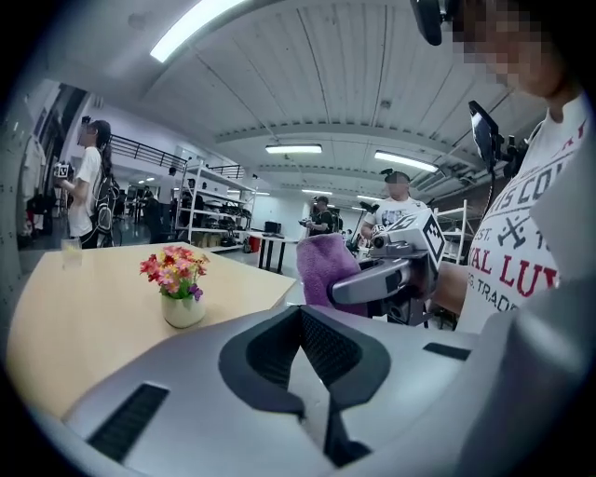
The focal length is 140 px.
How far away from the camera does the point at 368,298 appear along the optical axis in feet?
0.408

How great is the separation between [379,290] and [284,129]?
3.194 metres

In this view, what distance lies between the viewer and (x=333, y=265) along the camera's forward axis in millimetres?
144

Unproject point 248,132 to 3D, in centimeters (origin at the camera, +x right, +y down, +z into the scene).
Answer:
(-112.5, -233.8, 263.7)

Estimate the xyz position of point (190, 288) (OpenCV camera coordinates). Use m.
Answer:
(-0.257, 0.123, 0.277)

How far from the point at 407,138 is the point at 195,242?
477.9 centimetres

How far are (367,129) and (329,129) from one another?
68.4 cm

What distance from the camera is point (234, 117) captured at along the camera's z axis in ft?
7.185

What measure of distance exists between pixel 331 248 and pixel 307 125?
3.018 meters

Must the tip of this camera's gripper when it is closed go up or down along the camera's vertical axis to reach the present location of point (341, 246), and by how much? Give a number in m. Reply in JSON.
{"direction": "up", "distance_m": 0.042}

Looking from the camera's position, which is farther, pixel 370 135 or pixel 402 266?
pixel 370 135

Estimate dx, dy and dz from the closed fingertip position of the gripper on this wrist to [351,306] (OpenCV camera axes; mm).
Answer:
(46, 18, 21)

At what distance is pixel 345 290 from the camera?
0.412 feet

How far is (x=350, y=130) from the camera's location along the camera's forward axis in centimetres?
206.0

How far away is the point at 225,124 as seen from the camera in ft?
7.854

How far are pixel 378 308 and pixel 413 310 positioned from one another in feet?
0.145

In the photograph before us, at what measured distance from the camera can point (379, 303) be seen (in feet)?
0.471

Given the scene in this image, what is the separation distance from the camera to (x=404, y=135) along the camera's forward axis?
1.781 m

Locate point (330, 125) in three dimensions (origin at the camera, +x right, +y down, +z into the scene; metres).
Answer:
(0.582, -2.050, 2.154)

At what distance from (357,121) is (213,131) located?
3.198 m

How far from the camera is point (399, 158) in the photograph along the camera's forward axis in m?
2.071

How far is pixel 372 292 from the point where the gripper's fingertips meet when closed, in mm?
67

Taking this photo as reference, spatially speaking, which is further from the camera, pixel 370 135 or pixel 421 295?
pixel 370 135

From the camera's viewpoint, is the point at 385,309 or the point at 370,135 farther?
the point at 370,135
